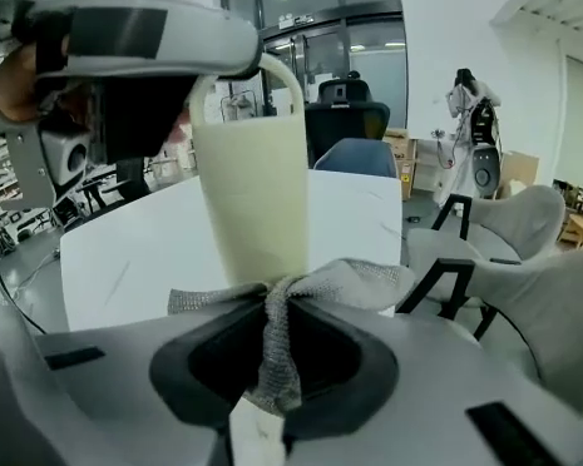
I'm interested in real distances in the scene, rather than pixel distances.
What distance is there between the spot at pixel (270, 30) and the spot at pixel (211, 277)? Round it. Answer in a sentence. Measured in 3D, the distance from the spot at pixel (270, 30) to the spot at pixel (211, 277) is 4.1 m.
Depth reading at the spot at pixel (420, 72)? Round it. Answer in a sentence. The spot at pixel (420, 72) is at a depth of 1.7 m.
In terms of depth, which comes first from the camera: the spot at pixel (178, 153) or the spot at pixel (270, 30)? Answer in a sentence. The nearer to the camera, of the spot at pixel (178, 153) and the spot at pixel (270, 30), is the spot at pixel (270, 30).
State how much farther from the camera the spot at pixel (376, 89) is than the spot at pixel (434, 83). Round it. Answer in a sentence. The depth of the spot at pixel (376, 89) minus the depth of the spot at pixel (434, 83) comes out to 0.6 m.
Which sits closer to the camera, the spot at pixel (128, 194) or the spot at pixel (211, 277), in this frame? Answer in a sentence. Of the spot at pixel (128, 194) and the spot at pixel (211, 277), nearest the camera position is the spot at pixel (211, 277).
